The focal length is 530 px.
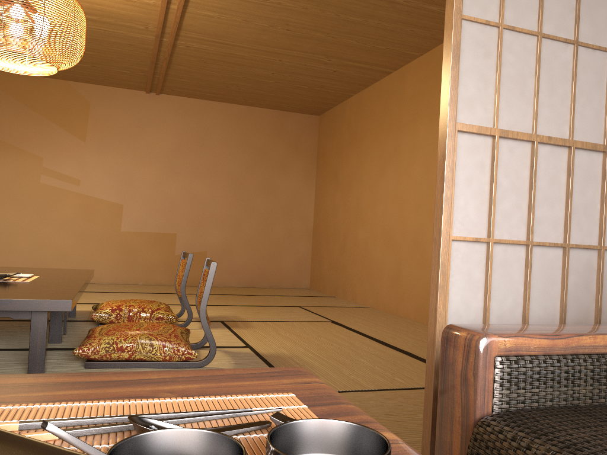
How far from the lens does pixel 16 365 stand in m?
2.52

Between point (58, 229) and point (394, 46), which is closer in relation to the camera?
point (394, 46)

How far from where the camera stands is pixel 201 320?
8.76 feet

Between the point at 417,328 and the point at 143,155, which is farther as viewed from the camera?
the point at 143,155

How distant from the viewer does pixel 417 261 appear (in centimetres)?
486

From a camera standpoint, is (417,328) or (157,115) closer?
(417,328)

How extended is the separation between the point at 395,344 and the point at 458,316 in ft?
4.07

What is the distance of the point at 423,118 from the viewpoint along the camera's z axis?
489cm

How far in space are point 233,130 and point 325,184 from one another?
146 centimetres

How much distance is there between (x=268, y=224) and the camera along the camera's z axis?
24.1 ft

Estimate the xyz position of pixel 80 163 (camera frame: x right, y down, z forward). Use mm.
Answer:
(-2776, -933, 6555)

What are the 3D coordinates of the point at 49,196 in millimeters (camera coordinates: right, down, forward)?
(-3115, -503, 6445)

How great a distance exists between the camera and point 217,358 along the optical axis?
292 centimetres

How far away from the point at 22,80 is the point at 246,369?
6.87 metres

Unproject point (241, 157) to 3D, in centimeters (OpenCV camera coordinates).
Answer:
(-85, -110, 722)

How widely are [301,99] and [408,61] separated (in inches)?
74.7

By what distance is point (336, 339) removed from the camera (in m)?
3.68

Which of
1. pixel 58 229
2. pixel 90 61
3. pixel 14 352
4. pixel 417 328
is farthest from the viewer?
pixel 58 229

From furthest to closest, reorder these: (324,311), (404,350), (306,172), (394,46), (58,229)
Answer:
(306,172), (58,229), (324,311), (394,46), (404,350)

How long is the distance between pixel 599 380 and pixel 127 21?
4.67m

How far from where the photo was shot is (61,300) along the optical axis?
7.59 ft

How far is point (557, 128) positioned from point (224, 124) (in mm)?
4899

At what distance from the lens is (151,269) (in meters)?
6.85
